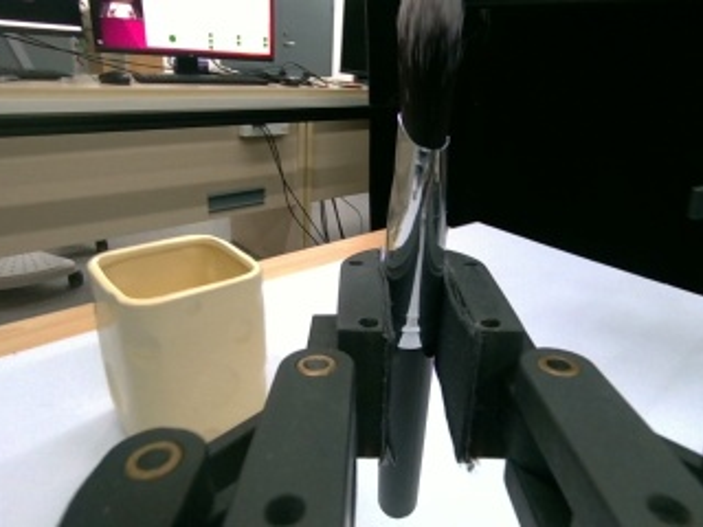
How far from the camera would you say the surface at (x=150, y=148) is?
1.394 m.
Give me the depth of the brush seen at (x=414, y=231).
0.089 m.
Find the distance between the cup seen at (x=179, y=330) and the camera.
0.243 m.
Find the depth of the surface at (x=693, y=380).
0.373 m.
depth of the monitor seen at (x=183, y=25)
1.644 m.
